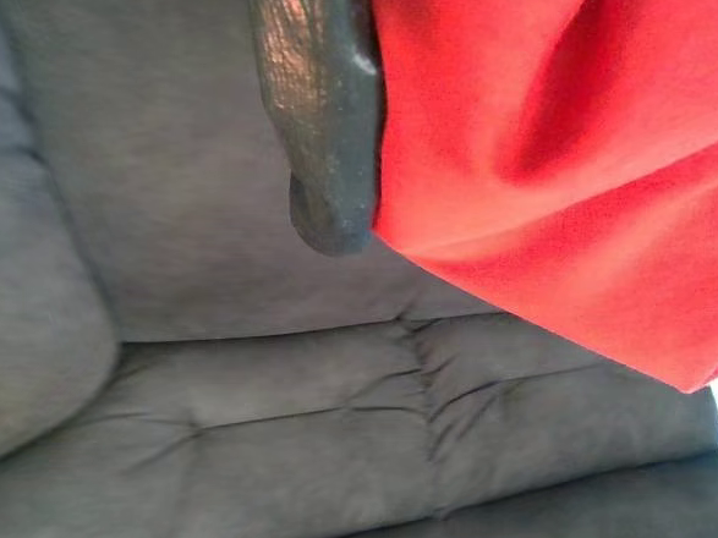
> What's the depth of the point at (568, 146) in this frame (cm)? Reply in plain English.
Looking through the camera, the point at (568, 146) is about 6.0cm away.
> What's the depth of the point at (25, 302) in this frame (cm)? Reply in plain English.
Looking through the camera, the point at (25, 302) is about 44.6cm away.
> What's the depth of the point at (67, 247) in this frame (cm)? Reply in plain English.
Looking through the camera, the point at (67, 247) is about 46.8cm away.
> What's the depth of the point at (181, 250) in this frame (cm)? Reply in plain English.
Looking through the camera, the point at (181, 250) is about 52.4cm away.
> What's the depth of the point at (588, 308) in this frame (cm)? Reply in plain English.
Looking through the camera, the point at (588, 308) is about 9.6cm away.
